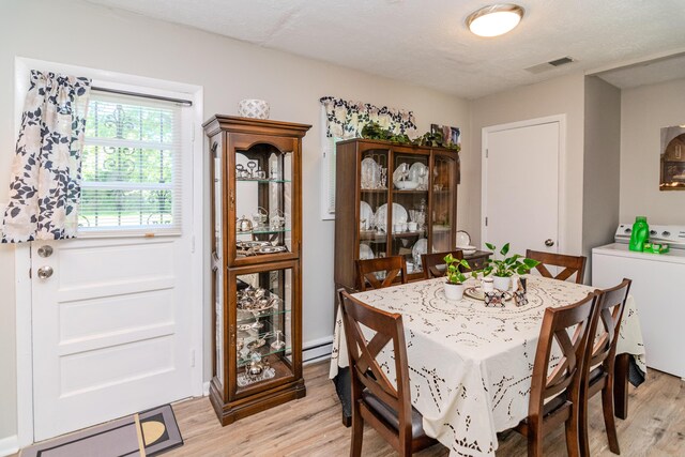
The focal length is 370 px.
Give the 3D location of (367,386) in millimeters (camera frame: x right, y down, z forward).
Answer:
(114, 716, 1674)

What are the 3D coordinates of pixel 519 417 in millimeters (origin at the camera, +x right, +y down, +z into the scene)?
(704, 753, 1472)

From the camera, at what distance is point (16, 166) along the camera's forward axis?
1.95 m

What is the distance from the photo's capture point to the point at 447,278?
2217 millimetres

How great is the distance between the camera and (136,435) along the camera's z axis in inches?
85.7

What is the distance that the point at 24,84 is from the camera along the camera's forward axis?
201 cm

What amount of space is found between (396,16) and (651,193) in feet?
10.3

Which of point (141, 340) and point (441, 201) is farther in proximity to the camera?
point (441, 201)

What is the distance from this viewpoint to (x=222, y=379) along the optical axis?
2.40 meters

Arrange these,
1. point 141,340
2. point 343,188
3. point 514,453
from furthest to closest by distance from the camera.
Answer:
point 343,188
point 141,340
point 514,453

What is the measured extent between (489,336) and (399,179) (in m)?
1.88

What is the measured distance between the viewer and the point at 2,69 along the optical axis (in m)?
1.96

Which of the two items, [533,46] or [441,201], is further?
[441,201]

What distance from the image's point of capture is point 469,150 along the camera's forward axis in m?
4.27

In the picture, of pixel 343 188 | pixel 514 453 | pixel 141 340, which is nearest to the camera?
pixel 514 453

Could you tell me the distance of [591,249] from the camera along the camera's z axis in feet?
11.4

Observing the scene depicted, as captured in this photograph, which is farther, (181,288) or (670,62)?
(670,62)

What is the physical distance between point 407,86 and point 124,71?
2445 millimetres

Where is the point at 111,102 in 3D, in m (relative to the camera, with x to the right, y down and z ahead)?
(-1.41, -0.77, 2.27)

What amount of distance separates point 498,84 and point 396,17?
1.81 m

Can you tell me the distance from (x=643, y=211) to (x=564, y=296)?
7.62ft

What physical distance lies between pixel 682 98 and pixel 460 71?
2104 millimetres

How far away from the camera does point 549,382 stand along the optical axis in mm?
1516
